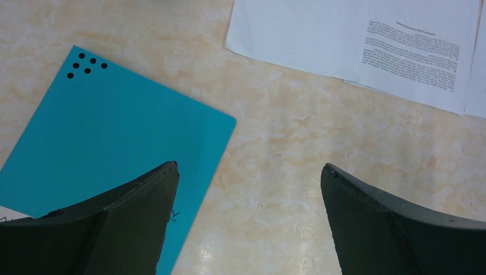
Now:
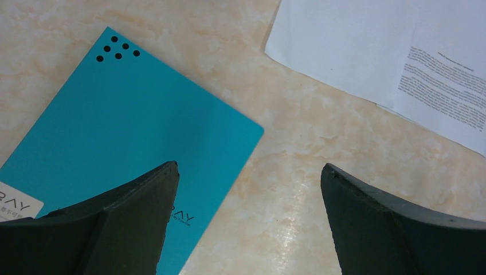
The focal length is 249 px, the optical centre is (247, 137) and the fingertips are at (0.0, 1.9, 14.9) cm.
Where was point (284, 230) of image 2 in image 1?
[270, 214]
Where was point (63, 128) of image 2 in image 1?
[44, 144]
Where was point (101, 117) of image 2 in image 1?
[78, 129]
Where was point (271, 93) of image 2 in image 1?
[238, 85]
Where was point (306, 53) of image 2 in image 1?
[267, 42]
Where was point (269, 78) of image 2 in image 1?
[235, 71]
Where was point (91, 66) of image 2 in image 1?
[63, 84]
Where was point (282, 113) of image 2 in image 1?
[252, 102]
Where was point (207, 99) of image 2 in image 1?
[177, 99]
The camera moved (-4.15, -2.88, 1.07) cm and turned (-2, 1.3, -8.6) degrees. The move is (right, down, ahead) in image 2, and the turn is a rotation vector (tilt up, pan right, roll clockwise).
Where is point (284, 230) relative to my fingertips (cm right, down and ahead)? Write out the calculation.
Same point in image 1: (270, 214)
Lens distortion: small
Corrected for the turn = (270, 214) rotated by (2, -1.3, 8.6) degrees = (253, 207)
Shift in x = 253 - 284 = -31 px
Pixels from centre = 253 - 247 = 6 px
Depth = (focal length × move right - pixels from centre × move ahead) / shift = (249 × (-4.15) - 6 × 1.07) / (-31) = (-1033.35 - 6.42) / (-31) = -1039.77 / (-31) = 33.5 cm
Right of the camera ≈ 5.1 cm
Down from the camera ≈ 12.6 cm
From the fingertips = (right, down, depth) - fingertips = (5.1, 12.6, 33.5) - (0.0, 1.9, 14.9) = (5.1, 10.7, 18.6) cm
Is that point where the fingertips would close? no
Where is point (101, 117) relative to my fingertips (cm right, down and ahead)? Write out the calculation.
Same point in image 1: (78, 129)
Lens distortion: small
Corrected for the turn = (78, 129) rotated by (2, -1.3, 8.6) degrees = (73, 94)
Shift in x = 73 - 101 = -28 px
Pixels from centre = 73 - 247 = -174 px
Depth = (focal length × move right - pixels from centre × move ahead) / shift = (249 × (-4.15) - (-174) × 1.07) / (-28) = (-1033.35 - (-186.18)) / (-28) = -847.17 / (-28) = 30.3 cm
Right of the camera ≈ -18.0 cm
Down from the camera ≈ -2.5 cm
From the fingertips = (right, down, depth) - fingertips = (-18.0, -2.5, 30.3) - (0.0, 1.9, 14.9) = (-18.0, -4.4, 15.4) cm
Is that point where the fingertips would close? no
